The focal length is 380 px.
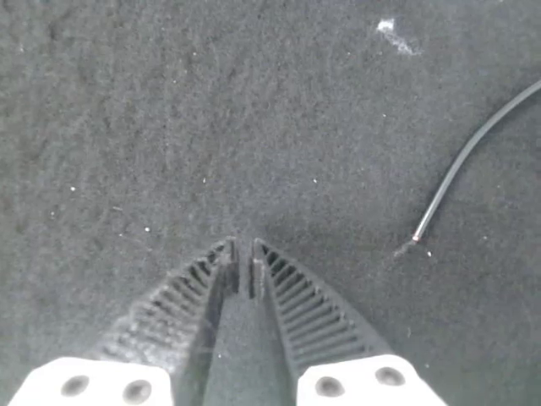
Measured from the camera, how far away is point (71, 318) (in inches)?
5.49

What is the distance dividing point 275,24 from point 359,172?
0.062 meters

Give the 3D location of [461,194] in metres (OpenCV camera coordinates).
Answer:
(0.067, -0.001, 0.132)

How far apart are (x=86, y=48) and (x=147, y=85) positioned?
0.028 metres

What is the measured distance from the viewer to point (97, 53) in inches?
5.72

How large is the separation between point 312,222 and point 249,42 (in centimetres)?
6.9

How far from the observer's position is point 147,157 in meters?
0.141

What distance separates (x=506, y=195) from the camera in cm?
13.1

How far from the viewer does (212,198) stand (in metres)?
0.136

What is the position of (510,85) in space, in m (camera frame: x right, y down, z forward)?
(0.088, -0.040, 0.138)

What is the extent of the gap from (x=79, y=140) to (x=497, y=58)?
0.515 feet

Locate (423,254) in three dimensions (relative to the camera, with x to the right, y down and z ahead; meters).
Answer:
(0.054, 0.019, 0.131)

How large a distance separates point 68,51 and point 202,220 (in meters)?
0.084

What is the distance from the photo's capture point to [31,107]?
0.480ft

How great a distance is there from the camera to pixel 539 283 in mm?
134

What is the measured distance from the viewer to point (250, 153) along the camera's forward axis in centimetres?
13.8

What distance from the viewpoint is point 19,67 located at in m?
0.147

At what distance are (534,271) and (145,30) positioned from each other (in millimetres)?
160
